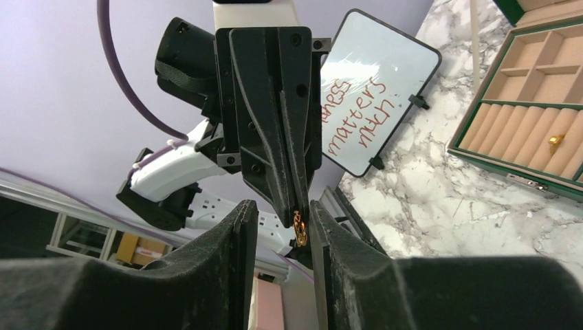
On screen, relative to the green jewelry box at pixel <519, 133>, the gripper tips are lower.
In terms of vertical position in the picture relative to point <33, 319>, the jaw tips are further up.
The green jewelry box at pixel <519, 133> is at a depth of 30.9 cm.
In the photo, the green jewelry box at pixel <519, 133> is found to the right of the gripper.
